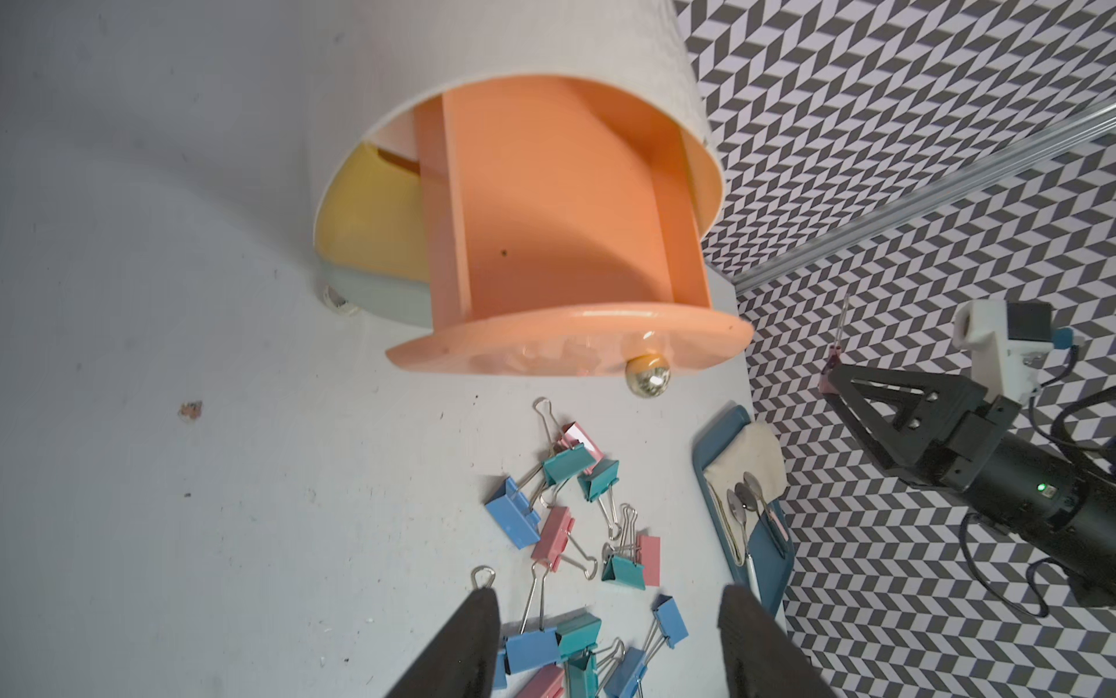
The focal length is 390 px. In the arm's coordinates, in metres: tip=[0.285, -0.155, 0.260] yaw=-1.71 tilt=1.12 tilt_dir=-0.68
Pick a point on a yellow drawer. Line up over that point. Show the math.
Yellow drawer: at (367, 222)
Going straight down, the gripper lands at: (316, 571)
Offset right in the picture ≈ -0.047 m (measured in the arm's xy plane; from this camera angle, the point appears right of the landing spot)
Offset up in the picture ≈ 0.146 m
Picture right, in the arm's axes = (cos(yaw), sin(yaw)) = (cos(-1.71), sin(-1.71)) = (-0.139, -0.990)
Picture up, in the arm's axes = (-sin(yaw), cos(yaw)) = (0.990, -0.139)
Move = offset right * picture right + offset up * picture up = -0.047 * (-0.139, -0.990) + 0.146 * (0.990, -0.139) = (0.151, 0.026) m
Goal = tip + move = (0.285, -0.155) + (0.151, 0.026) = (0.436, -0.129) m
Length of the move = sqrt(0.151^2 + 0.026^2) = 0.153 m
Lined up to begin with (within 0.02 m)? 0.153 >= 0.02, so no
